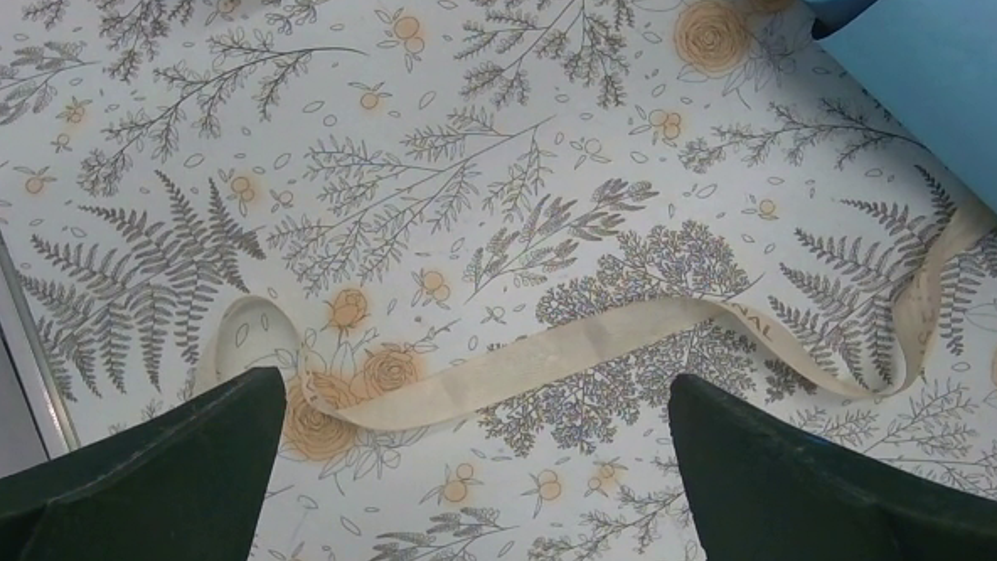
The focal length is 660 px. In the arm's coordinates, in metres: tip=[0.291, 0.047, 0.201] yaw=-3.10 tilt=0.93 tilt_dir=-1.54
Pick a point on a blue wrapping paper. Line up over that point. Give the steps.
Blue wrapping paper: pixel (922, 5)
Spot straight below the gripper: (474, 363)
Offset right in the picture ≈ 0.182 m
Offset up in the picture ≈ 0.149 m
Picture right, in the arm's axes = (cos(yaw), sin(yaw)) = (cos(-3.10), sin(-3.10)) = (-0.999, -0.042)
Picture up, in the arm's axes = (-sin(yaw), cos(yaw)) = (0.042, -0.999)
Move = offset right × picture right + offset up × picture up = 0.182 × (-0.999, -0.042) + 0.149 × (0.042, -0.999) = (-0.176, -0.156) m
Goal = tip + move = (0.291, 0.047) + (-0.176, -0.156) = (0.115, -0.109) m
Length of the move = √((-0.176)² + (-0.156)²) = 0.235 m
Lined up already (within 0.02 m)? 0.235 ≥ 0.02, so no
